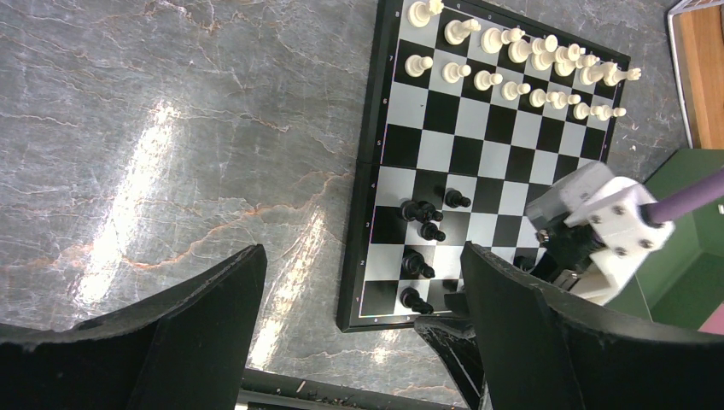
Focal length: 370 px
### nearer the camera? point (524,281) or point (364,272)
point (524,281)

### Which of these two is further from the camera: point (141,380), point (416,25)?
point (416,25)

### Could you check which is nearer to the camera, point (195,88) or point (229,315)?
point (229,315)

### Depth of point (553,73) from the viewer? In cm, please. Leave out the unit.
33.9

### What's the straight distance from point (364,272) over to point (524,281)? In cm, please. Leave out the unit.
21.3

